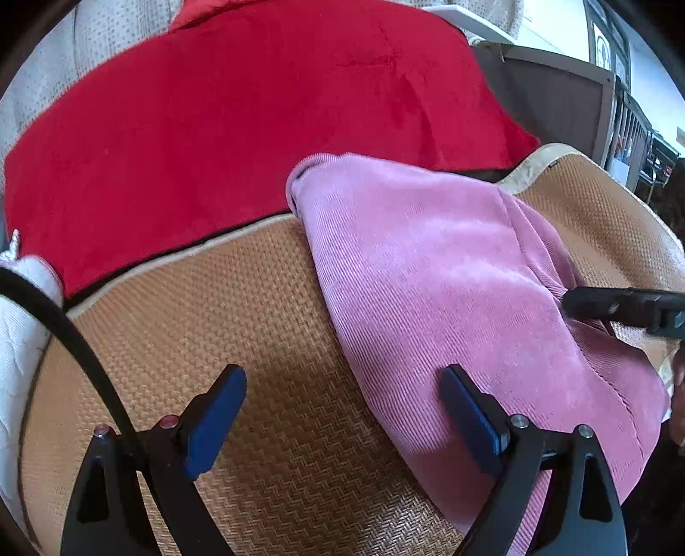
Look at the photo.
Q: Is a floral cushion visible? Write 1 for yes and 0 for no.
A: 0
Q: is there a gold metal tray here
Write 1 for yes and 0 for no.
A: 0
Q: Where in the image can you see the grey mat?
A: I don't see any grey mat in this image.
